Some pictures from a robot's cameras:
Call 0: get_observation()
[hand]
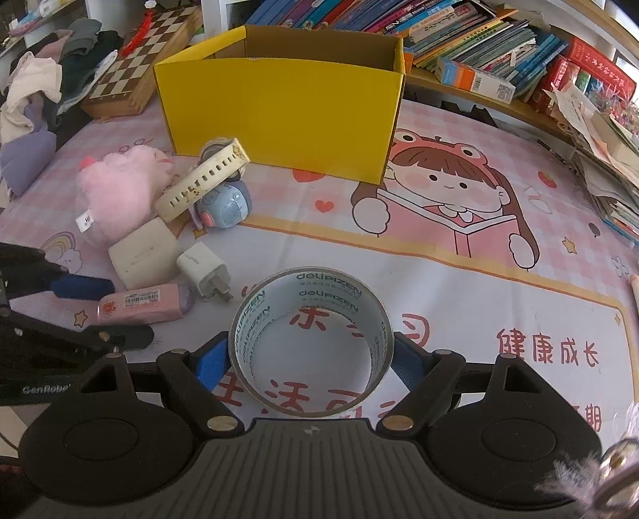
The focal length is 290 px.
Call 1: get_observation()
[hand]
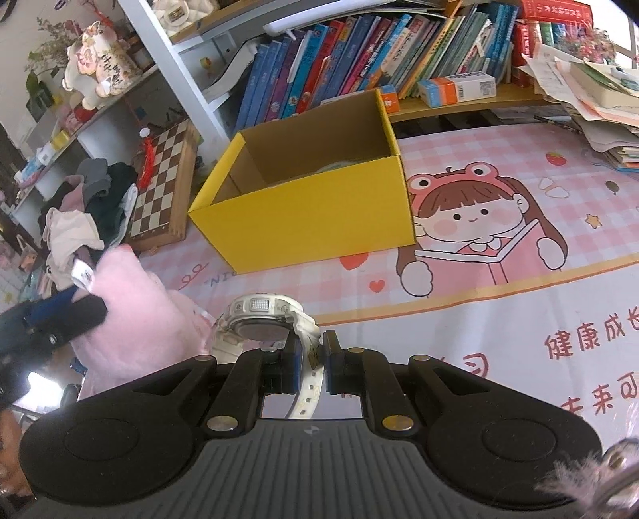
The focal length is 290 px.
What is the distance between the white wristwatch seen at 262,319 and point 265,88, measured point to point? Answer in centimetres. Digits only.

54.6

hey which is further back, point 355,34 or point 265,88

point 265,88

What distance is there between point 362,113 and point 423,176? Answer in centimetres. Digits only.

13.2

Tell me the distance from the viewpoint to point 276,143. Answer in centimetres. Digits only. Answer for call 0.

27.5

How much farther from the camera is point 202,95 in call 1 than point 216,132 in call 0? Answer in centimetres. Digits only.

19.4

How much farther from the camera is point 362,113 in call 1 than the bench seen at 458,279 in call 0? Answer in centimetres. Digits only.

18.3

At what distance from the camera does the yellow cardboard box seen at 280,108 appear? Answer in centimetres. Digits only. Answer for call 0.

24.1

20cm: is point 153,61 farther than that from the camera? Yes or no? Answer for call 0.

yes

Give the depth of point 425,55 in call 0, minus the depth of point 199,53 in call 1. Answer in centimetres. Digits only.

-10.5

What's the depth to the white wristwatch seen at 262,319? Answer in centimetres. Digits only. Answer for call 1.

14.1

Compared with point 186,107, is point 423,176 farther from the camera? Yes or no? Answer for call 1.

no

